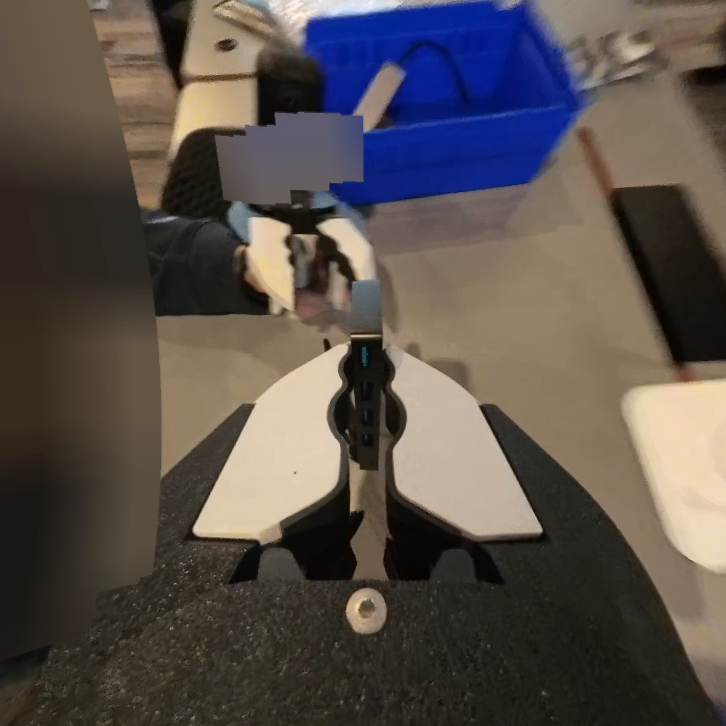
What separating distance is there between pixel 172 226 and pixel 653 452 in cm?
53.5

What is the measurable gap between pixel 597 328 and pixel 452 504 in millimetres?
409

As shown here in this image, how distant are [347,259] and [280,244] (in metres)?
0.046

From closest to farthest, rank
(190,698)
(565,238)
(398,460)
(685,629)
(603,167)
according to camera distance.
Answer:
(190,698) → (398,460) → (685,629) → (565,238) → (603,167)

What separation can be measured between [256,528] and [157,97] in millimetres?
2250

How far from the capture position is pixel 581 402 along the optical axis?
0.352 m

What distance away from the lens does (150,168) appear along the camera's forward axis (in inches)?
58.80

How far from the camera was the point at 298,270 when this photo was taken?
281 mm

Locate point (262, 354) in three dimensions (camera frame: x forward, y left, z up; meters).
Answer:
(0.378, 0.111, 0.008)

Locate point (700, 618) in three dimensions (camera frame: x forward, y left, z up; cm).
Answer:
(27.9, -28.8, -21.9)

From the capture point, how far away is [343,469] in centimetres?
7.4

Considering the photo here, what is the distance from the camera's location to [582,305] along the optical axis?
396 millimetres

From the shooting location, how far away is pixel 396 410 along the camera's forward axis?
0.315 feet

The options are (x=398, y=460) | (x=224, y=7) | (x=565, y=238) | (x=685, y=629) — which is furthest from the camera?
(x=224, y=7)

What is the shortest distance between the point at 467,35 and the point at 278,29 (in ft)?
1.036

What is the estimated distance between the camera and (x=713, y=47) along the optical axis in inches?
69.07

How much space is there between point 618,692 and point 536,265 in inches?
17.63

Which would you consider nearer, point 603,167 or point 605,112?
point 603,167

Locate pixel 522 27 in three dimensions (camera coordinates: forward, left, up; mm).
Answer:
(455, -205, 430)

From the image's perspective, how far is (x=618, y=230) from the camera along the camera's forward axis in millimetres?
454

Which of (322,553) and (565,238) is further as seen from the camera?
(565,238)

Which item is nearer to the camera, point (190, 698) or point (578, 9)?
point (190, 698)

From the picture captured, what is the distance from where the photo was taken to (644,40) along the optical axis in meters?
0.539
